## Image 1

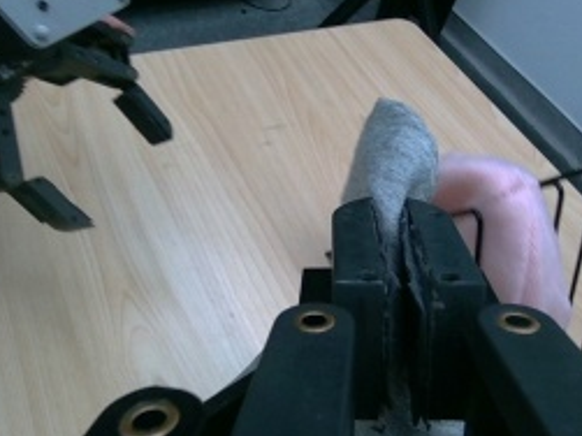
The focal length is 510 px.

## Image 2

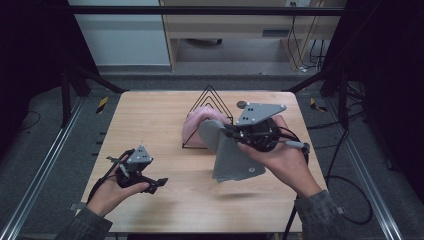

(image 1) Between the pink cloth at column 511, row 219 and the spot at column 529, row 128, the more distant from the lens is the spot at column 529, row 128.
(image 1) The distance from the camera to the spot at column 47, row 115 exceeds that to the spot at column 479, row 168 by 24.7 cm.
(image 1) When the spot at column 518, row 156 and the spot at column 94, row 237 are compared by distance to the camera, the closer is the spot at column 94, row 237.
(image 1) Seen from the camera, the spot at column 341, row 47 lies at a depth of 63.1 cm.
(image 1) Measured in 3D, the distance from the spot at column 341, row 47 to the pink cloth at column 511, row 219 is 45.0 cm.
